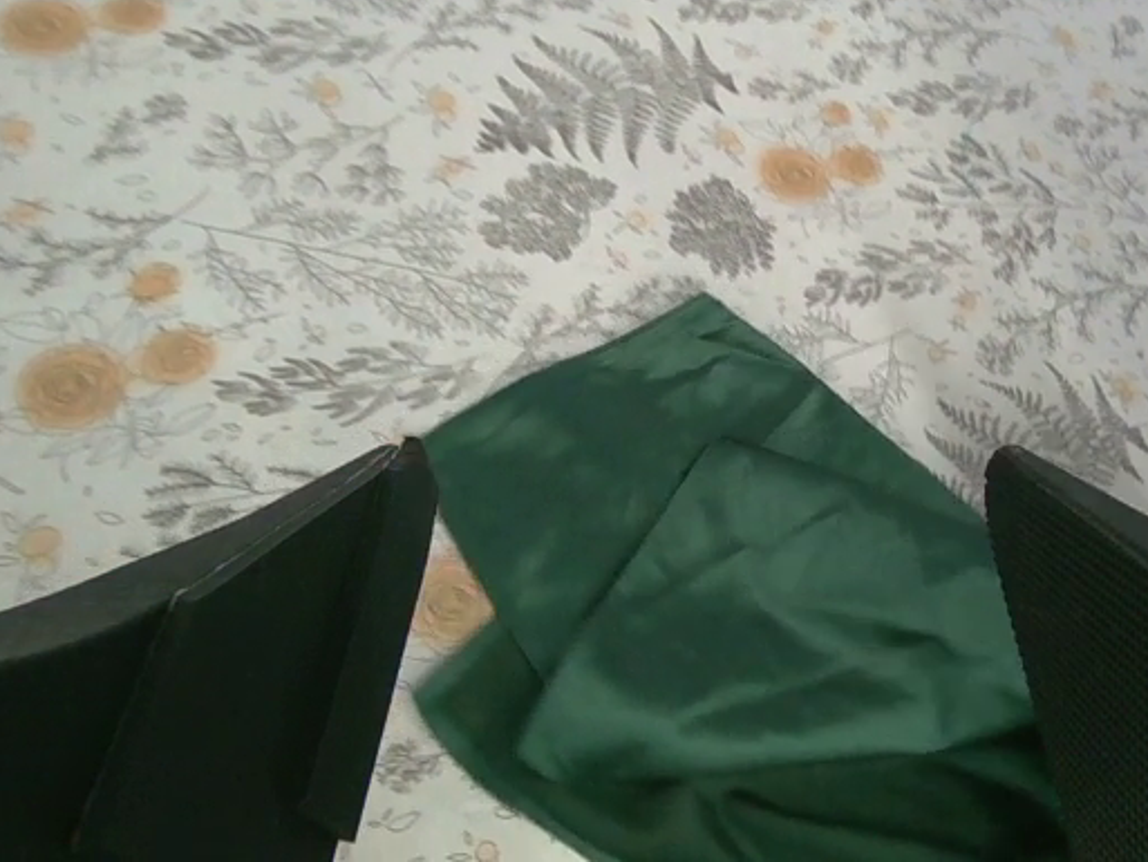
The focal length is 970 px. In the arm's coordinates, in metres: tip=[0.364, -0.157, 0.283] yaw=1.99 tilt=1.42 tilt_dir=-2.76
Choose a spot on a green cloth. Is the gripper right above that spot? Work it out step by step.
Green cloth: at (735, 692)
Spot straight below the gripper: (552, 728)
Offset right in the image ≈ 0.072 m
Offset up in the image ≈ 0.016 m
Image right, in the arm's axes = (cos(yaw), sin(yaw)) = (cos(1.99), sin(1.99)) = (-0.407, 0.913)
Image up, in the arm's axes = (-sin(yaw), cos(yaw)) = (-0.913, -0.407)
Move = offset right × image right + offset up × image up = 0.072 × (-0.407, 0.913) + 0.016 × (-0.913, -0.407) = (-0.044, 0.059) m
Goal = tip + move = (0.364, -0.157) + (-0.044, 0.059) = (0.320, -0.098) m
Distance to move = √((-0.044)² + 0.059²) = 0.074 m
Lined up (within 0.02 m)? 0.074 ≥ 0.02, so no
